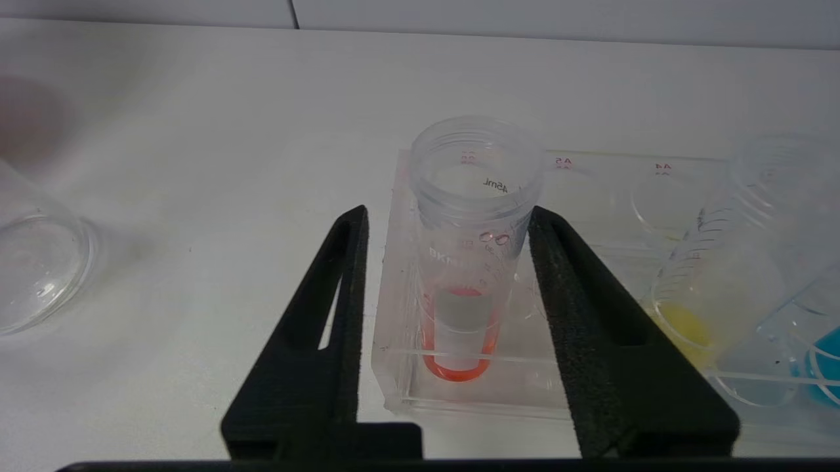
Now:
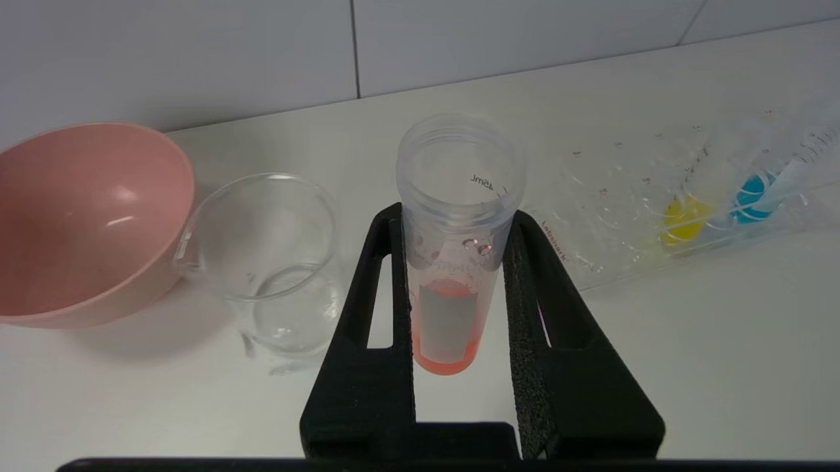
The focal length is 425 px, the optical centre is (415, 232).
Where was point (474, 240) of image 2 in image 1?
moved
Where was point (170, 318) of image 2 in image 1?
out of view
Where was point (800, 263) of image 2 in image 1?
out of view
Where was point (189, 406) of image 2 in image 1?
out of view
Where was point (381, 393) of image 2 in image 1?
on the gripper
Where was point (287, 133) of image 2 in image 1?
[186, 53]
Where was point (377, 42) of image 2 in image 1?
out of view
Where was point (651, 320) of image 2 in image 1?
out of view
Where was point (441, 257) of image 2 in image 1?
moved
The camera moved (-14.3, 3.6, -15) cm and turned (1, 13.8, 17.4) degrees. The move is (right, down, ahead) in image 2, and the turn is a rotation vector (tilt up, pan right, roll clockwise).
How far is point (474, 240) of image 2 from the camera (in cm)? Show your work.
Same point in image 1: it moved, so can't triangulate
Estimated depth ≈ 10.7 cm
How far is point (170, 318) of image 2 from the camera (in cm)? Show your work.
Same point in image 1: out of view, so can't triangulate
Estimated depth ≈ 30.9 cm
